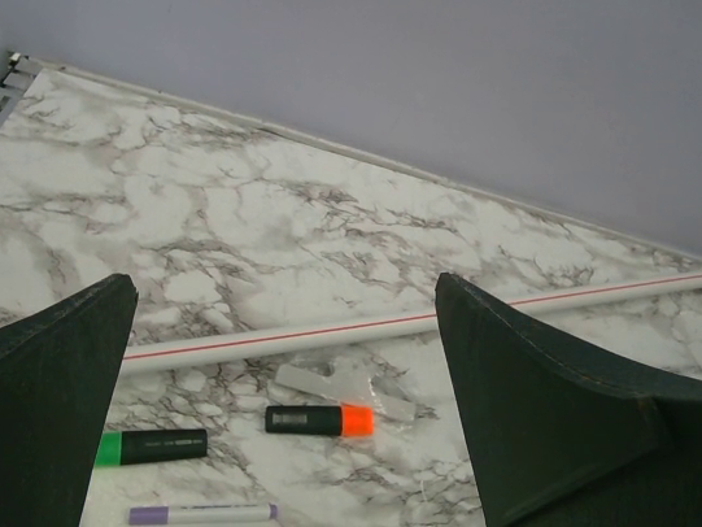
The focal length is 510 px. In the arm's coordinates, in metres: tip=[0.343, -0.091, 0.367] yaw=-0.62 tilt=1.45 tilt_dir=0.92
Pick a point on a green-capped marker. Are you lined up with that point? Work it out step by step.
Green-capped marker: at (149, 444)
Spot straight below the gripper: (199, 461)
Offset right in the picture ≈ -0.044 m
Offset up in the picture ≈ 0.009 m
Picture right, in the arm's axes = (cos(yaw), sin(yaw)) = (cos(-0.62), sin(-0.62)) = (0.814, -0.581)
Picture up, in the arm's axes = (-sin(yaw), cos(yaw)) = (0.581, 0.814)
Move = offset right · picture right + offset up · picture up = -0.044 · (0.814, -0.581) + 0.009 · (0.581, 0.814) = (-0.031, 0.033) m
Goal = tip + move = (0.343, -0.091) + (-0.031, 0.033) = (0.312, -0.058) m
Distance to move = √((-0.031)² + 0.033²) = 0.045 m
Lined up (within 0.02 m)? 0.045 ≥ 0.02, so no
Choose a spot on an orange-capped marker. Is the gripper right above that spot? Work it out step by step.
Orange-capped marker: at (319, 419)
Spot straight below the gripper: (199, 461)
Offset right in the picture ≈ 0.109 m
Offset up in the picture ≈ 0.038 m
Picture right, in the arm's axes = (cos(yaw), sin(yaw)) = (cos(-0.62), sin(-0.62)) = (0.814, -0.581)
Picture up, in the arm's axes = (-sin(yaw), cos(yaw)) = (0.581, 0.814)
Move = offset right · picture right + offset up · picture up = 0.109 · (0.814, -0.581) + 0.038 · (0.581, 0.814) = (0.111, -0.032) m
Goal = tip + move = (0.343, -0.091) + (0.111, -0.032) = (0.454, -0.123) m
Distance to move = √(0.111² + (-0.032)²) = 0.116 m
Lined up (within 0.02 m)? 0.116 ≥ 0.02, so no
